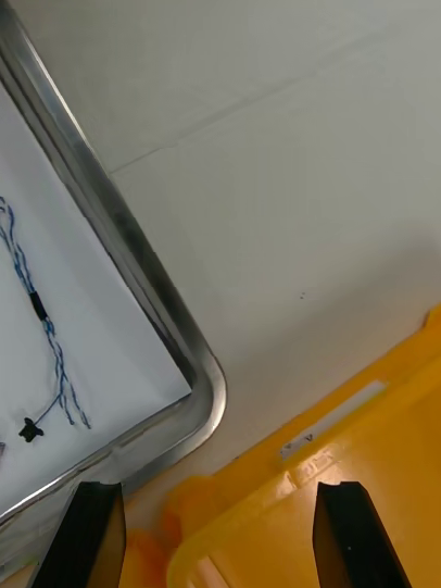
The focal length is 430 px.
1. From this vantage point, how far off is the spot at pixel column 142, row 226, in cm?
27.8 centimeters.
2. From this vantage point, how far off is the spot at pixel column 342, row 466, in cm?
33.6 centimeters.
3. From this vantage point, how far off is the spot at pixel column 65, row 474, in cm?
27.8 centimeters.
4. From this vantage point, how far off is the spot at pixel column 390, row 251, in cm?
33.3 centimeters.
